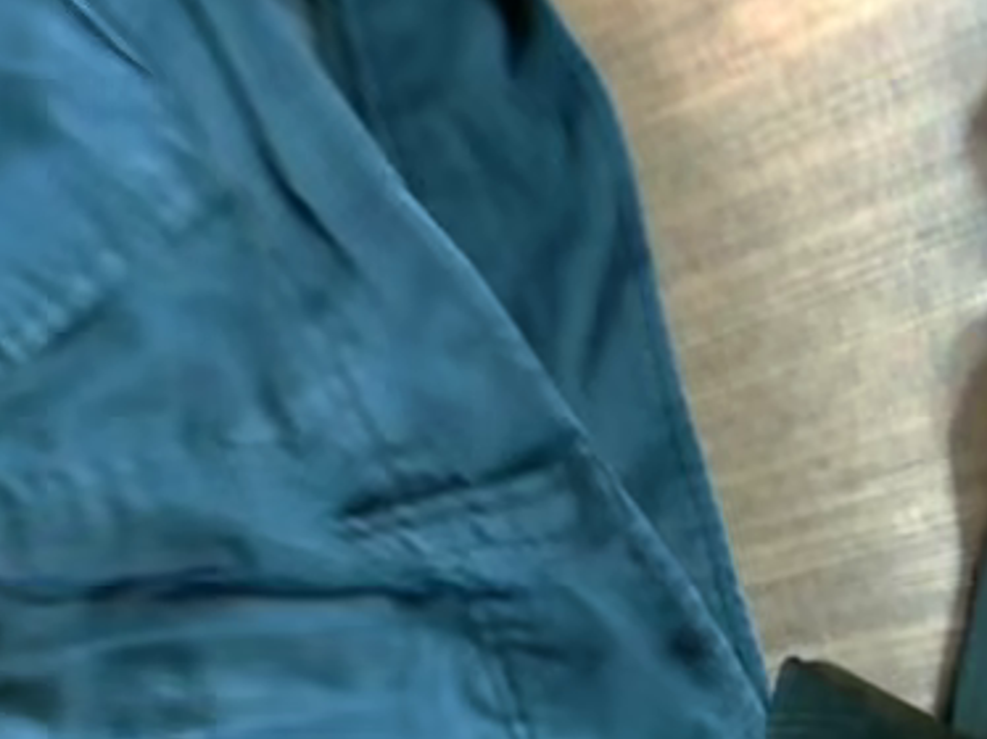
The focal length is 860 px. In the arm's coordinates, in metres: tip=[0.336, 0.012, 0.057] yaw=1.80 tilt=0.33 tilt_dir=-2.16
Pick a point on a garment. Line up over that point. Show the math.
Garment: pixel (72, 384)
Going straight down, the gripper lands at: (460, 505)
Gap right in the picture ~ -0.068 m
Gap up in the picture ~ 0.022 m
Picture right, in the arm's axes = (cos(yaw), sin(yaw)) = (cos(1.80), sin(1.80)) = (-0.227, 0.974)
Picture up, in the arm's axes = (-sin(yaw), cos(yaw)) = (-0.974, -0.227)
Move = gap right * picture right + gap up * picture up = -0.068 * (-0.227, 0.974) + 0.022 * (-0.974, -0.227) = (-0.006, -0.071) m
New position = tip + move = (0.336, 0.012) + (-0.006, -0.071) = (0.330, -0.059) m
Distance to move = sqrt((-0.006)**2 + (-0.071)**2) = 0.071 m
Lined up before the move (within 0.02 m)? 0.071 >= 0.02, so no
